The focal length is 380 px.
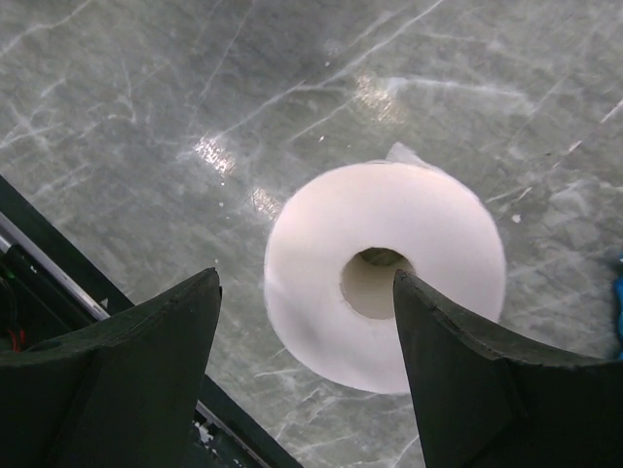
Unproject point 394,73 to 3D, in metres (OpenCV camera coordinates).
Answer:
(0.051, -0.105, 0.254)

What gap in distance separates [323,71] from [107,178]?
18.9cm

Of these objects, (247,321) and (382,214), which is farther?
(247,321)

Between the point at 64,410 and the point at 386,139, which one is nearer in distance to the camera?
the point at 64,410

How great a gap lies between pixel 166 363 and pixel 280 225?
3.51 inches

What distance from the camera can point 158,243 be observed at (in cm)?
30.4

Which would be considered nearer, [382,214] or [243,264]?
[382,214]

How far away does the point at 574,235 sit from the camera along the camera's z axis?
251 millimetres

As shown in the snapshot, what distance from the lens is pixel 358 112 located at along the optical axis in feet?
0.859

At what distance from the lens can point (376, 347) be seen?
0.180 m

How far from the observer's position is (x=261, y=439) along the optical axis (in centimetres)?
32.1

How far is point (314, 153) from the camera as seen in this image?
27.1cm

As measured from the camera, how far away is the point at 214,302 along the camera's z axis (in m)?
0.143

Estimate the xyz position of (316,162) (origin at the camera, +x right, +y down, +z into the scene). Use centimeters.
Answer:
(-0.1, -4.9, 27.2)

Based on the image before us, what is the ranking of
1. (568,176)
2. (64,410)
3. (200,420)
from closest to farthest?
(64,410) < (568,176) < (200,420)

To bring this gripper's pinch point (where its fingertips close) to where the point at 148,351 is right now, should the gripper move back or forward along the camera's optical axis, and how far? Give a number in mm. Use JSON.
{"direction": "back", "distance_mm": 60}

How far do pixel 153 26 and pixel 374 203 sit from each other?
8.93 inches

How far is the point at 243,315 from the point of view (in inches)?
11.87

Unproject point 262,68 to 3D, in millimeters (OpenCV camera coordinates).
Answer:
(-40, -115, 268)

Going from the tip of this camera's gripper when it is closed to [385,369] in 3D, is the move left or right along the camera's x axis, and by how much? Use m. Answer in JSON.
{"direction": "right", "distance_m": 0.037}

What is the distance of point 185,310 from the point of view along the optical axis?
11.2 cm

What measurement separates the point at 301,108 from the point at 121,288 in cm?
20.8

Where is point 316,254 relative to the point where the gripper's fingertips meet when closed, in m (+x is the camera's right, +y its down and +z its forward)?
(0.004, -0.008, 0.028)

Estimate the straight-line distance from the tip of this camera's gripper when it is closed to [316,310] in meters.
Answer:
0.037

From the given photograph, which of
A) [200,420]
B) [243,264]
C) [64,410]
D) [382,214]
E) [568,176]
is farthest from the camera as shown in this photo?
[200,420]

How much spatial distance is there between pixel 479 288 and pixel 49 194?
334 millimetres

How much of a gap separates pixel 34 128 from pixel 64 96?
0.130 ft
